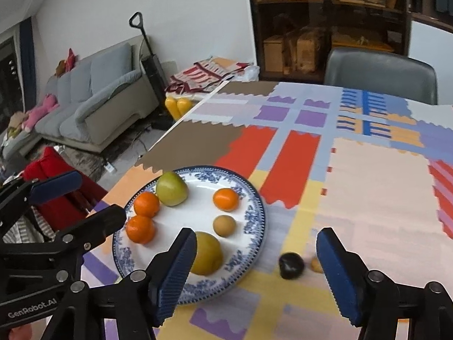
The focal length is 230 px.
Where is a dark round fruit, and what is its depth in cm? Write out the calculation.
Location: (291, 265)
Edge pixels: (278, 266), (305, 266)
Span in the image = 305 − 278 = 27 px
Real span ≈ 2.7 cm
Distance from the camera = focal length × real span ÷ span in the image = 230 × 2.7 ÷ 27 = 23.0 cm
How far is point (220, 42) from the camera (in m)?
1.517
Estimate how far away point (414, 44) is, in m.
0.731
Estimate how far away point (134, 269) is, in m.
0.232
